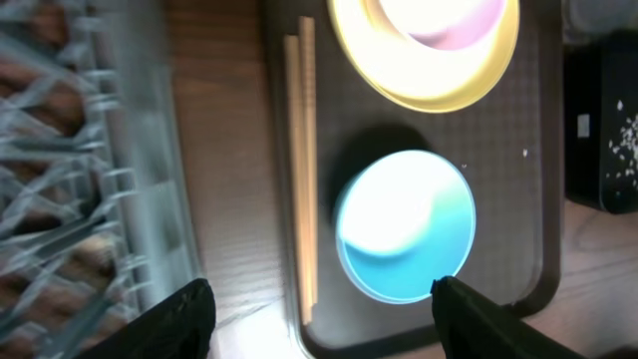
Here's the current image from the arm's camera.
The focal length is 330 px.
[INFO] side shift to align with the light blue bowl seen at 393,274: right 6.3 centimeters
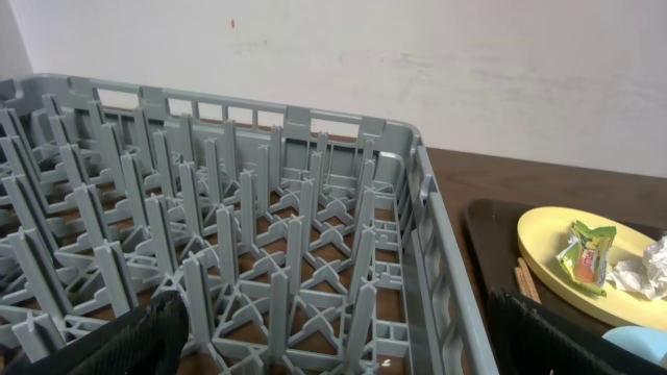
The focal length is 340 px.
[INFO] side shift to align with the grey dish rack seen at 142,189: left 18.4 centimeters
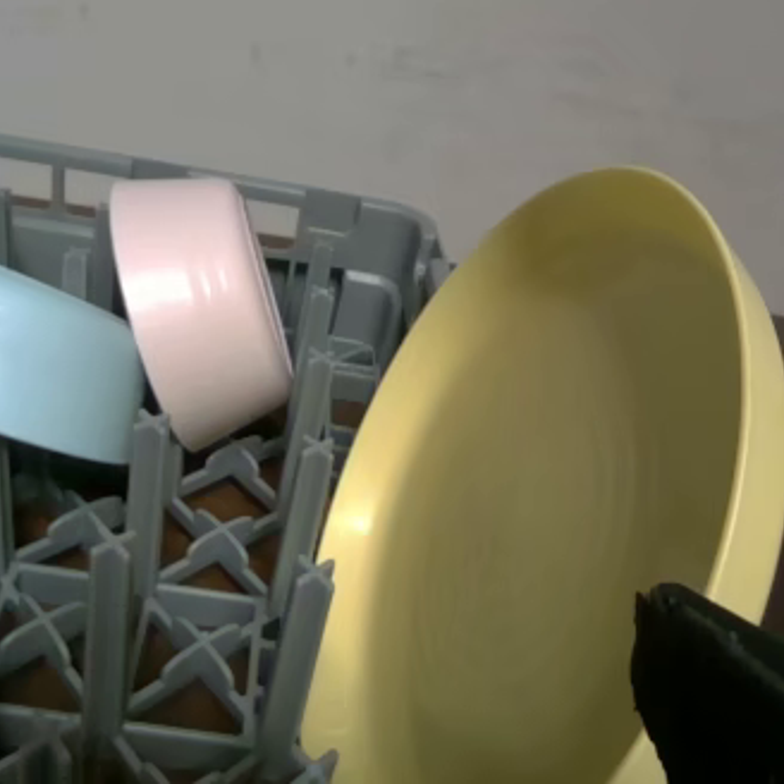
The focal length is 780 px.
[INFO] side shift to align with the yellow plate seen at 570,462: right 7.3 centimeters
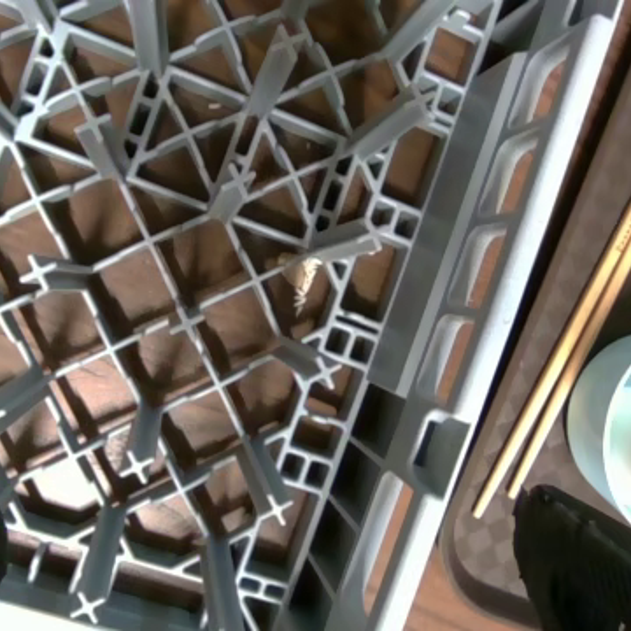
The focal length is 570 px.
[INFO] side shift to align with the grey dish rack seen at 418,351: right 7.3 centimeters
